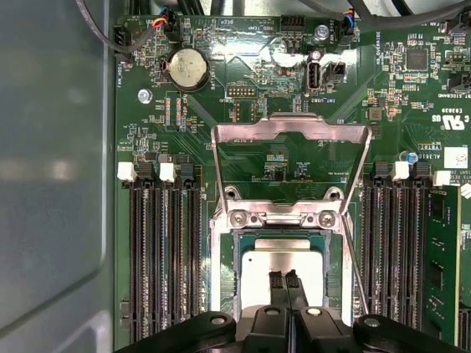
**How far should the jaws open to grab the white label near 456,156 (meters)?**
About 0.013 m

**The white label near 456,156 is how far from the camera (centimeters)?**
About 17.9 cm

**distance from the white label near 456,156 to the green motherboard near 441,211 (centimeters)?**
About 3.9 cm

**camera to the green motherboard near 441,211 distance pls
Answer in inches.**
About 6.3 in

